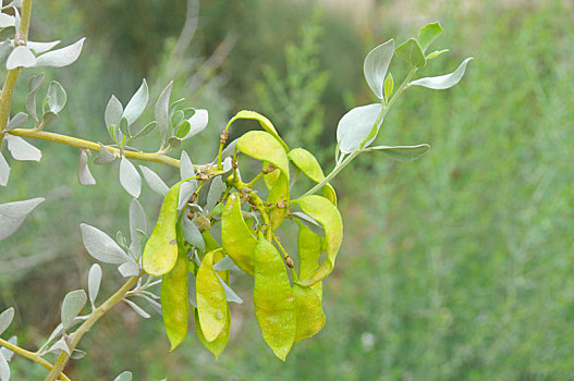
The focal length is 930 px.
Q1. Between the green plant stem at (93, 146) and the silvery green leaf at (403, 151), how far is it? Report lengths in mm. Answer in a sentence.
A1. The Euclidean distance from the silvery green leaf at (403, 151) to the green plant stem at (93, 146) measures 124 mm.

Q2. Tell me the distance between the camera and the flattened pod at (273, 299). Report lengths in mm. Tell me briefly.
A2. The depth of the flattened pod at (273, 299) is 349 mm.

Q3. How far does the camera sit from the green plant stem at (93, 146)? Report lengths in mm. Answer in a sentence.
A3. From the viewpoint of this photo, the green plant stem at (93, 146) is 370 mm away.

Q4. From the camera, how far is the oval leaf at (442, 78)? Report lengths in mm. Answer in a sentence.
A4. Looking through the camera, the oval leaf at (442, 78) is about 376 mm away.

